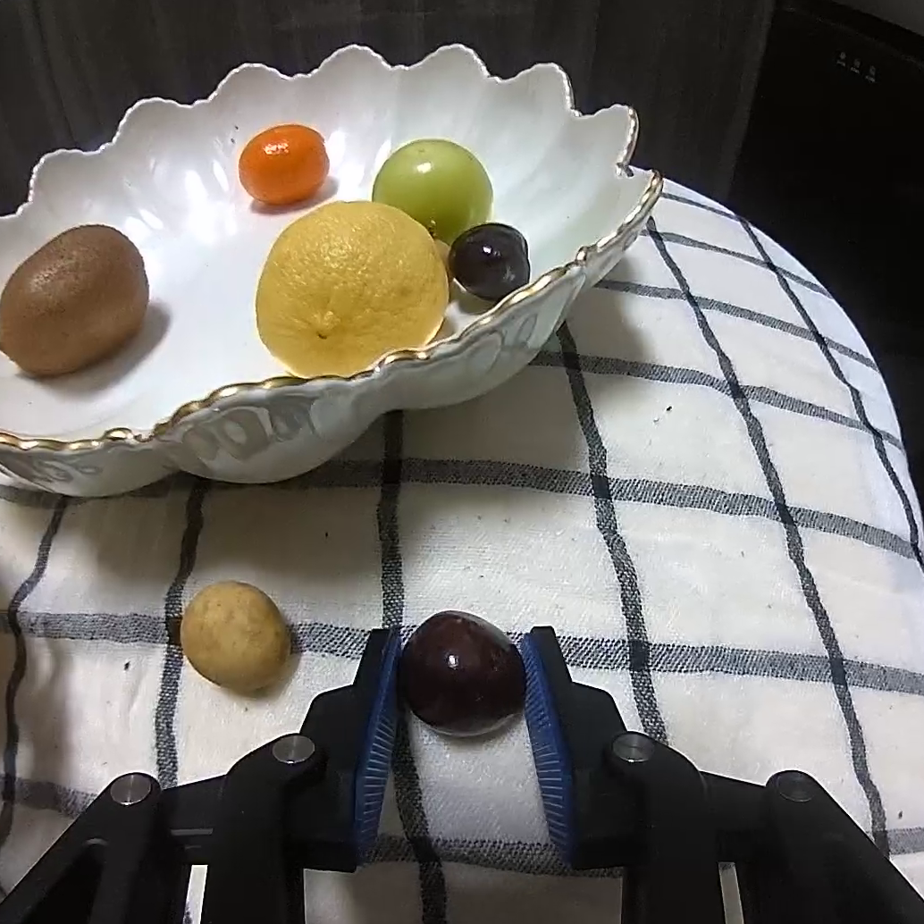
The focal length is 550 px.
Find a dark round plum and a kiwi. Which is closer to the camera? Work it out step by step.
Dark round plum: at (458, 668), depth ≈ 10.8 cm
Kiwi: at (76, 302), depth ≈ 14.7 cm
Comparison: 10.8 < 14.7
Closer to the camera: dark round plum
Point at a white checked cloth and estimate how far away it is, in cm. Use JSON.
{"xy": [686, 491], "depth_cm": 15.7}
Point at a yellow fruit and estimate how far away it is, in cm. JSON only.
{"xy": [354, 278], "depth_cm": 12.6}
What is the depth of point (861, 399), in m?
0.181
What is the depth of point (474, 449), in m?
0.166
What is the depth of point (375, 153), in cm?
25.2
